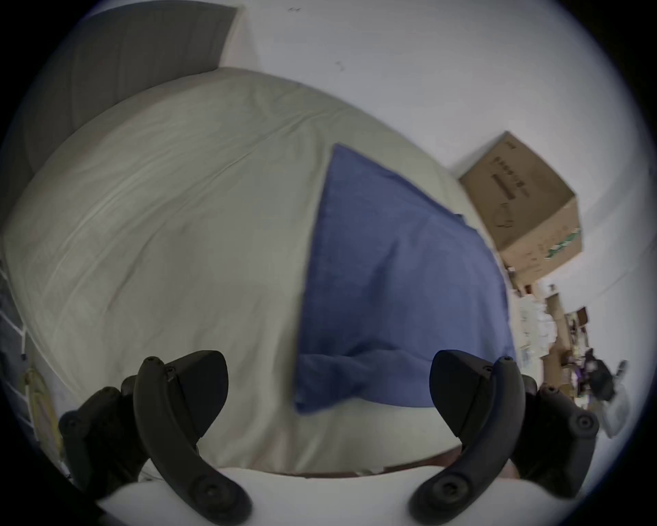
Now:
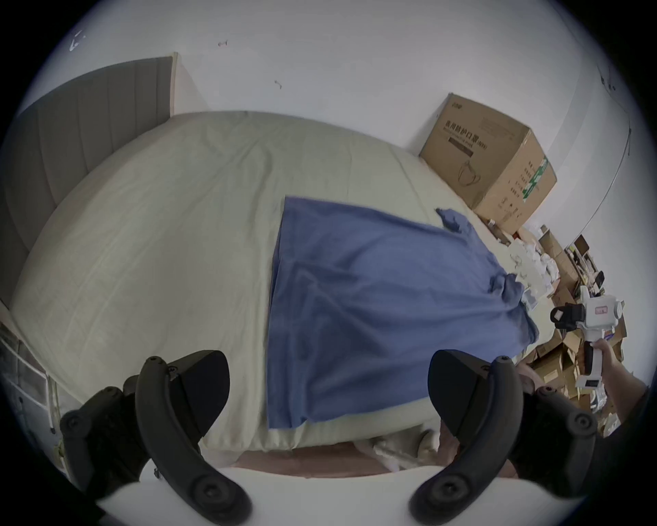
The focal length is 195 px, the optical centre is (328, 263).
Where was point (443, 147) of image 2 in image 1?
[485, 181]
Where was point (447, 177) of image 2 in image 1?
[481, 211]
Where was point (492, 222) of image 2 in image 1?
[512, 269]
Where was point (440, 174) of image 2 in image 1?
[475, 206]
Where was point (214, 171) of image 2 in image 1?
[256, 135]
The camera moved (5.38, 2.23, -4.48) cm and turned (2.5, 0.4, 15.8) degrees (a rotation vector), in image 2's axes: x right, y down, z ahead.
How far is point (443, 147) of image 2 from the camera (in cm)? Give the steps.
Match in image 1: (485, 181)
Lens distortion: too large to triangulate
Estimated depth: about 85.3 cm
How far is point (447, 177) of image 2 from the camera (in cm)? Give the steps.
Match in image 1: (481, 211)
Lens distortion: too large to triangulate
Estimated depth: about 84.8 cm
